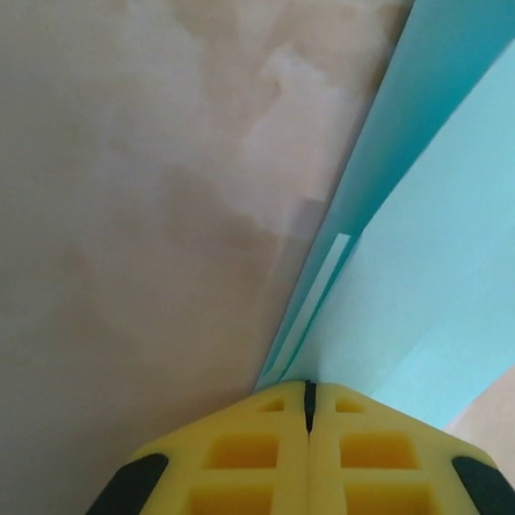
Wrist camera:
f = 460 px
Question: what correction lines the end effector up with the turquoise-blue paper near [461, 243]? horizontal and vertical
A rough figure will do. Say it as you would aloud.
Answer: three centimetres right, then three centimetres up

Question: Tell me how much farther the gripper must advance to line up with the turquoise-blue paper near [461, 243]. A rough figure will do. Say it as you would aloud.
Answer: two centimetres

